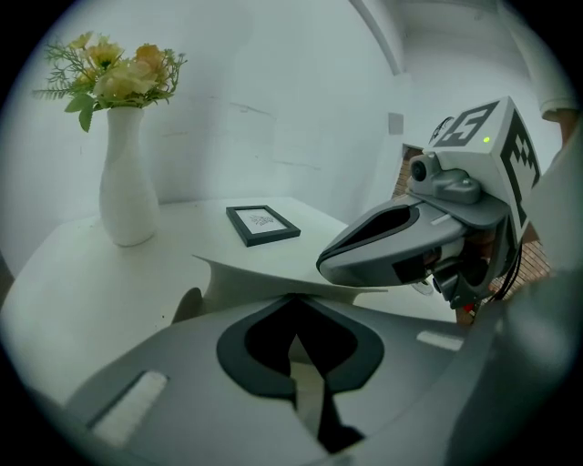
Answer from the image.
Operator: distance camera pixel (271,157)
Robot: 442 mm
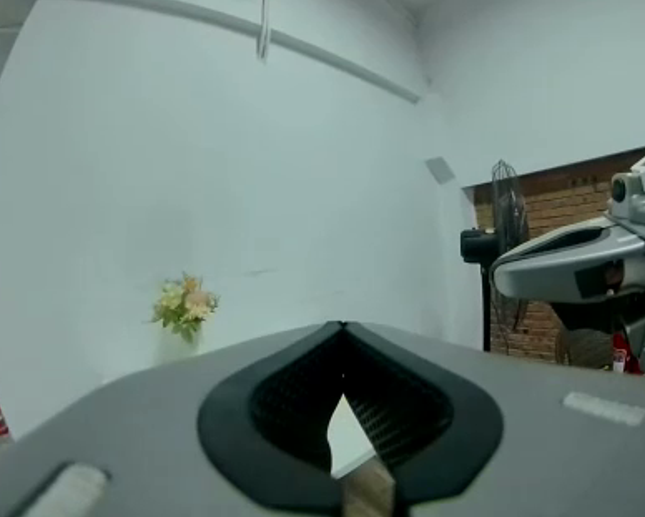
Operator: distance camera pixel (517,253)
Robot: 161 mm
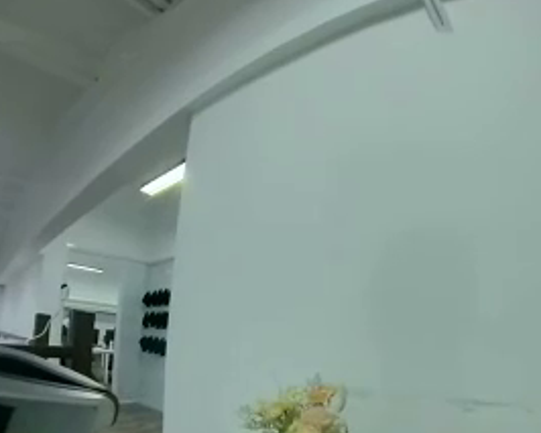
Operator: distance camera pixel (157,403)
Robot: 3877 mm
